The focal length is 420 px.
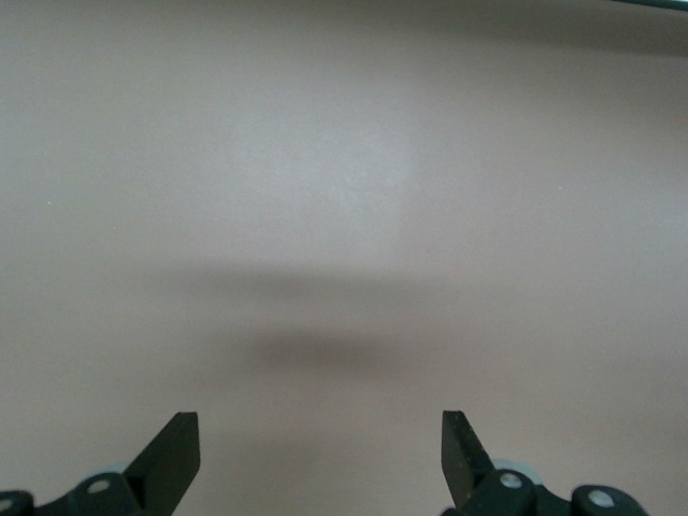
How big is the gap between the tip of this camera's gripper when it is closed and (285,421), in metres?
0.356

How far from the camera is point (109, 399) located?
47.6cm

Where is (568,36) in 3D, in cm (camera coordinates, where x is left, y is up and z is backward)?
(-23.8, 24.5, -44.5)

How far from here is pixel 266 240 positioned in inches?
18.10

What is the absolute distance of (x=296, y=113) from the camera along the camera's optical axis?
44.1 centimetres

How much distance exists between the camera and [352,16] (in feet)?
1.414

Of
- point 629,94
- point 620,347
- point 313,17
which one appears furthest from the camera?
point 620,347

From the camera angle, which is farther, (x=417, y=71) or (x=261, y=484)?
(x=261, y=484)

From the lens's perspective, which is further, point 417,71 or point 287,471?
point 287,471

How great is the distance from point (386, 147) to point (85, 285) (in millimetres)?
364

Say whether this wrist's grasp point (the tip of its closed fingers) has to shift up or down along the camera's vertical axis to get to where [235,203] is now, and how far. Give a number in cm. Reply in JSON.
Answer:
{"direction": "up", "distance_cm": 12.6}

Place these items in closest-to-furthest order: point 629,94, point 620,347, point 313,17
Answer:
point 313,17 < point 629,94 < point 620,347

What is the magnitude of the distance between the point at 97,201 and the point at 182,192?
0.091 metres

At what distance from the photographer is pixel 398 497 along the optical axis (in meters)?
0.510

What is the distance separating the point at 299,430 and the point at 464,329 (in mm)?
229

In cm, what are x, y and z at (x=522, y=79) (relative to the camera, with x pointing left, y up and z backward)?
(-19.1, 19.9, -44.9)

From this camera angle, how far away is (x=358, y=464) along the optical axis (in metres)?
0.502

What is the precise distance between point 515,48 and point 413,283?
0.906 ft

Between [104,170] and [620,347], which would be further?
[620,347]

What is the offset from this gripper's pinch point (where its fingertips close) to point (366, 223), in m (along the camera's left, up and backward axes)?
(-0.031, 0.106, -0.298)

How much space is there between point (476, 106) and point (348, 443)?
0.413 m

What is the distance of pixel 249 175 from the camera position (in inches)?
17.65

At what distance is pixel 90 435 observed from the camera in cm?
48.0

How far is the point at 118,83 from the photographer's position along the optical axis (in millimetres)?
427

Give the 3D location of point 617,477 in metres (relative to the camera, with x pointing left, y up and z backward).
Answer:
(-0.343, -0.273, -0.524)

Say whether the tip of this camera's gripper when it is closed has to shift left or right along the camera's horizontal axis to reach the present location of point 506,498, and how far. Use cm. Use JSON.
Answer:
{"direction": "right", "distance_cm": 4.8}

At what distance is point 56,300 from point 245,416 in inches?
9.74
